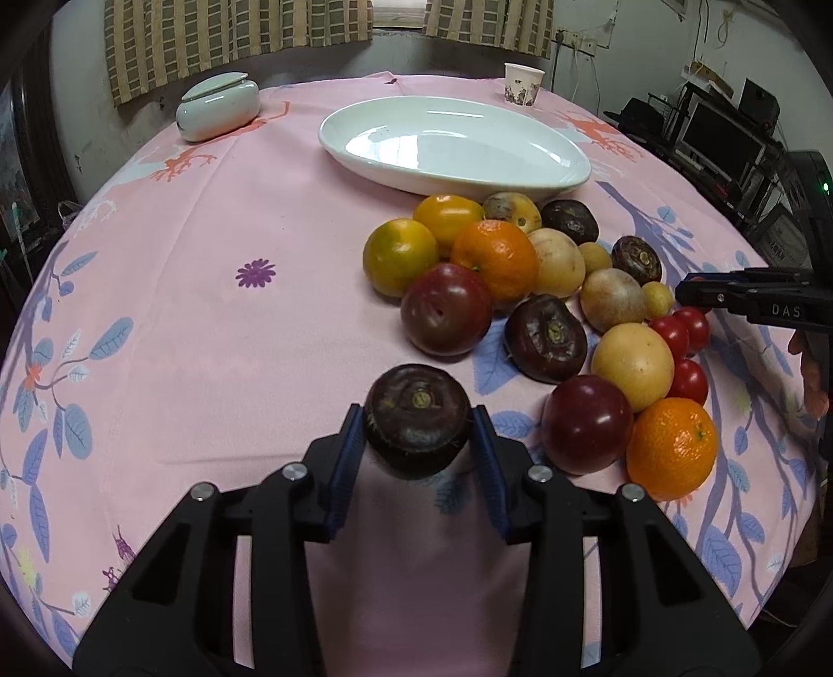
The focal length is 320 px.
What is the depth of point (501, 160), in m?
0.276
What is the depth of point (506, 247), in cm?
14.3
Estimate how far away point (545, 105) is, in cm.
49.0
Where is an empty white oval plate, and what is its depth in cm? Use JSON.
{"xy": [453, 146], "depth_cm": 28.4}
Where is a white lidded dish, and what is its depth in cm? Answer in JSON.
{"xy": [217, 105], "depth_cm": 29.6}
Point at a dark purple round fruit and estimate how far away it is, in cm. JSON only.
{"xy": [417, 417], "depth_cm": 10.5}
